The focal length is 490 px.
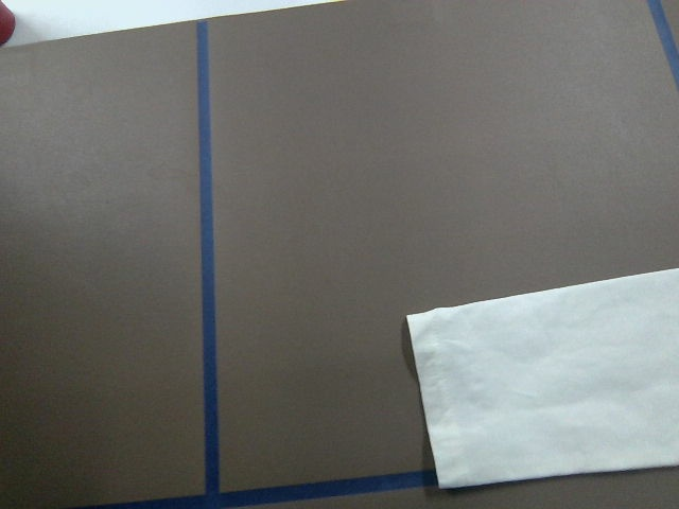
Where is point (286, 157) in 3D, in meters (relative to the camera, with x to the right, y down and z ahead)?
(-0.044, -0.082, 0.406)

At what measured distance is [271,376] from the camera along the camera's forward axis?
14.12 inches

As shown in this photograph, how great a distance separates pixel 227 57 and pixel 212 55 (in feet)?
0.045

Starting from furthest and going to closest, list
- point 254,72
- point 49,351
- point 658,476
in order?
point 254,72 → point 49,351 → point 658,476

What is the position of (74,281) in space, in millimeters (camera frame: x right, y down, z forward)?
(-207, 19, 385)

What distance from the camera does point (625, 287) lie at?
1.197 feet

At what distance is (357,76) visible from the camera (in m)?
0.424

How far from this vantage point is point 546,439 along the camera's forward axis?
337 mm

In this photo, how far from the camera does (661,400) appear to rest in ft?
1.122

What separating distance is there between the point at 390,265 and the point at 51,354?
0.867 feet

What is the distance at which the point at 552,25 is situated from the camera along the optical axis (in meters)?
0.430

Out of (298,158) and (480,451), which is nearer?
(480,451)

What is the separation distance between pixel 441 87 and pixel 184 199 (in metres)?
0.234

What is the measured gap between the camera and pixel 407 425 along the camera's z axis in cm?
34.6

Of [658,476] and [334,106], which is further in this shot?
[334,106]

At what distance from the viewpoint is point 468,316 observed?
0.363 m

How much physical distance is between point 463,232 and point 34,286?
0.337m

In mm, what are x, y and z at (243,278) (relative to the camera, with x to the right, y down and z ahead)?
(-74, 16, 380)

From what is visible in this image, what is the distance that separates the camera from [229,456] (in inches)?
13.59

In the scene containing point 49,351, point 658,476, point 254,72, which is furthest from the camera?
point 254,72

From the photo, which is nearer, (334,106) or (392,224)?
(392,224)

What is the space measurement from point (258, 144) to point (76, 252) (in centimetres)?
16.8

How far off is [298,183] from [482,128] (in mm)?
157
